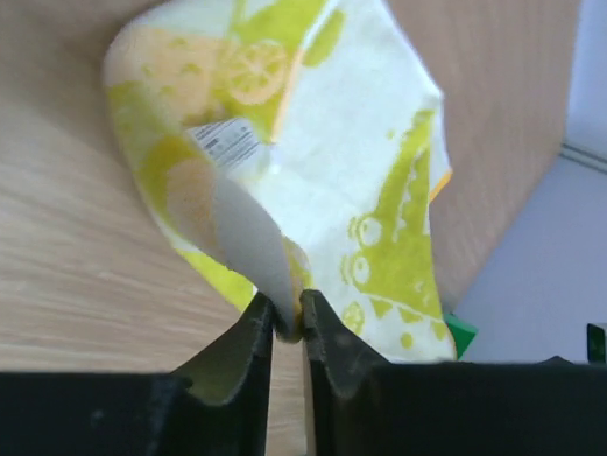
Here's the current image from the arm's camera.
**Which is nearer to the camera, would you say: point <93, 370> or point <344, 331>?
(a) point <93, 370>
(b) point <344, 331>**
b

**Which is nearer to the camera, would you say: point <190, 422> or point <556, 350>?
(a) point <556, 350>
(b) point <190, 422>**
b

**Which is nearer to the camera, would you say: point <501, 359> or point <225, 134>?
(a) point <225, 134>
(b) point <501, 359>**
a

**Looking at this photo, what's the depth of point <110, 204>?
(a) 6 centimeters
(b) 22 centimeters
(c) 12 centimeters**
b

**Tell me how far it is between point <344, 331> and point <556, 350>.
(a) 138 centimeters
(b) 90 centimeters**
b

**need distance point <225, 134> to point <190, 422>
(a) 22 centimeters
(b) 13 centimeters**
a

